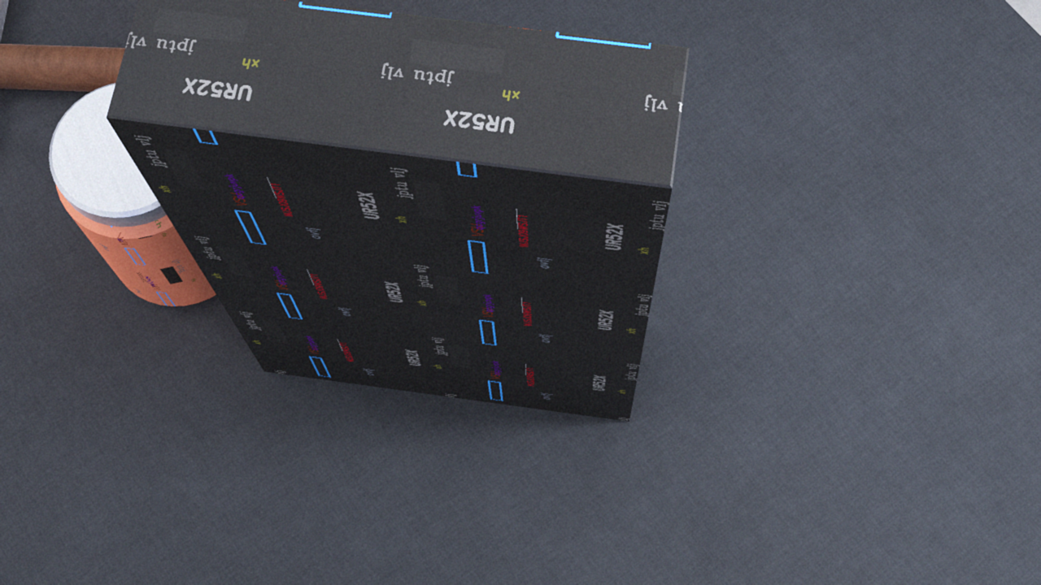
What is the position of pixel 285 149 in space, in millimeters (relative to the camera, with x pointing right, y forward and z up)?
(-80, 495, 49)

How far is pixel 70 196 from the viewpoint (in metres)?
0.670

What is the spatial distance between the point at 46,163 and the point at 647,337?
34.7 centimetres

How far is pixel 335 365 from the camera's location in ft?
2.398

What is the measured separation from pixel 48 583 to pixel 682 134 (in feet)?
1.342

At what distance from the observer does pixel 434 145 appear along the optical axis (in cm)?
48.5

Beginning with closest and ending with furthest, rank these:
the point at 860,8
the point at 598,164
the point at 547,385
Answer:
1. the point at 598,164
2. the point at 547,385
3. the point at 860,8

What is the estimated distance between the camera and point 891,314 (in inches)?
30.18

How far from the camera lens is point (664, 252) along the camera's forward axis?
78.2cm

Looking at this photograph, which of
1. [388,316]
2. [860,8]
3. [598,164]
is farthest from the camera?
[860,8]

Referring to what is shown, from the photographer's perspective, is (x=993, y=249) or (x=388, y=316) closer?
(x=388, y=316)

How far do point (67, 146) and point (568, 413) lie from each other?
27.9 centimetres

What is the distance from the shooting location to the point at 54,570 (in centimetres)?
72.8

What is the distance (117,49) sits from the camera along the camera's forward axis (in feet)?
2.644

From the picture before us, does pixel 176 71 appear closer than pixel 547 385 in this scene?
Yes

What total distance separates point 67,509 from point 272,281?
0.669 feet

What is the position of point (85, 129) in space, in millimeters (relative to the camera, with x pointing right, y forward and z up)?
(-204, 681, 76)

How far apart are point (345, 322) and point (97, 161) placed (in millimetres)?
139

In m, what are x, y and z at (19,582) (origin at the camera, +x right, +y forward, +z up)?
(-0.251, 0.727, -0.145)

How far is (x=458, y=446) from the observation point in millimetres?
746

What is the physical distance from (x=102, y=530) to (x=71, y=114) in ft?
0.691

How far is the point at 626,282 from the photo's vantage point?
564 mm

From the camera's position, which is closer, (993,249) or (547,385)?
(547,385)
